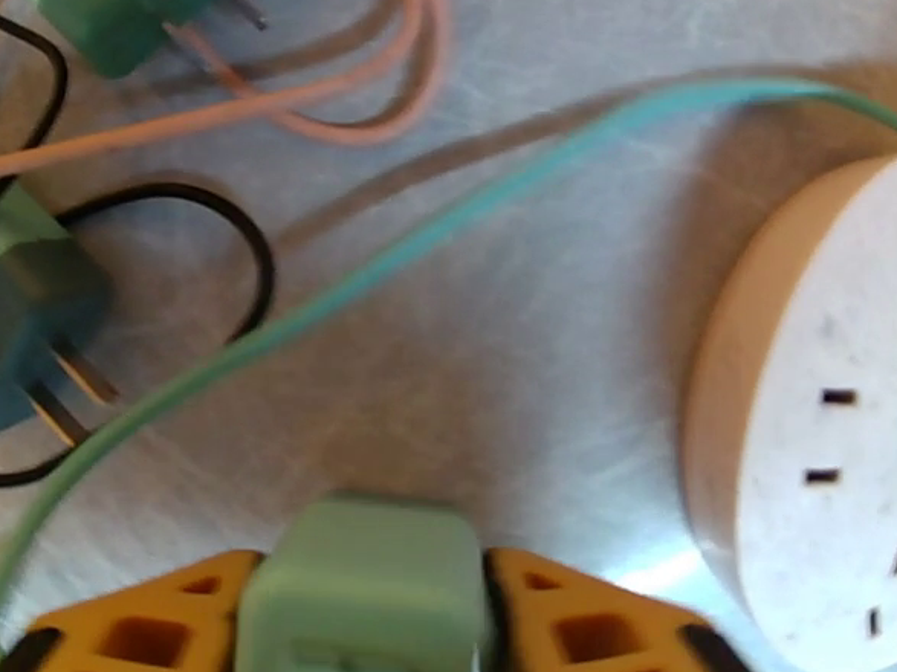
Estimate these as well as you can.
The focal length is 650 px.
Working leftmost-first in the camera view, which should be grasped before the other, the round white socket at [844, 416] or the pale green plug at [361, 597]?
The pale green plug.
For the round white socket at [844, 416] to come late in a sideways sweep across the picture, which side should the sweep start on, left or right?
Left.
